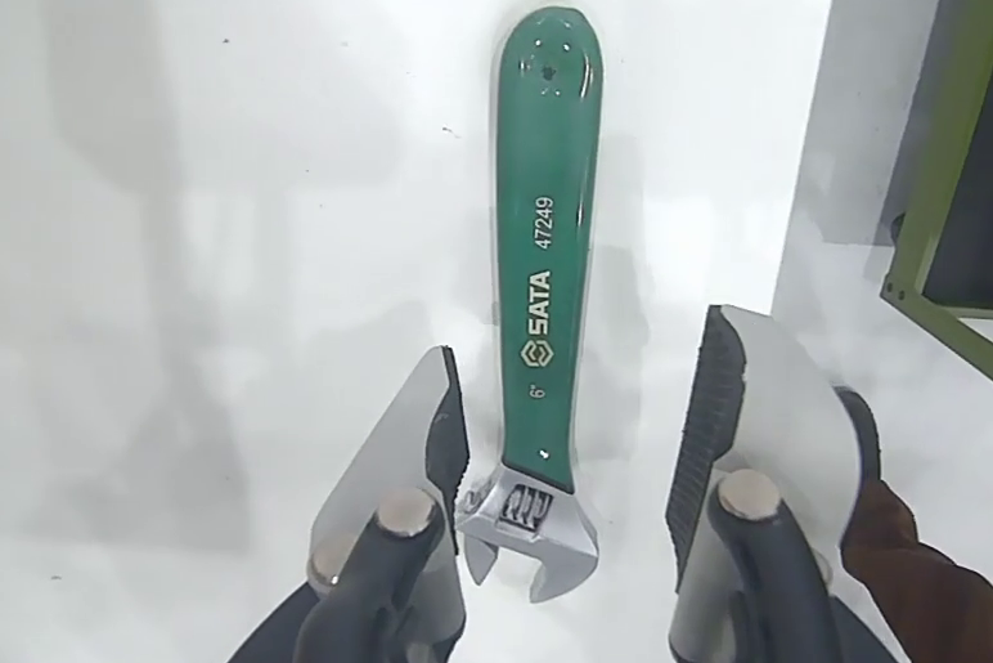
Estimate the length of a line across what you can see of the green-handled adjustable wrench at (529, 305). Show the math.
True size ≈ 13.3 cm
Opposite edges: (527, 554), (532, 13)
Apparent size = √((532 − 527)² + (554 − 13)²) = 541 px
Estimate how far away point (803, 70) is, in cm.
12.9
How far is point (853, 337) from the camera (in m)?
0.841
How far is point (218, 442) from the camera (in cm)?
17.0
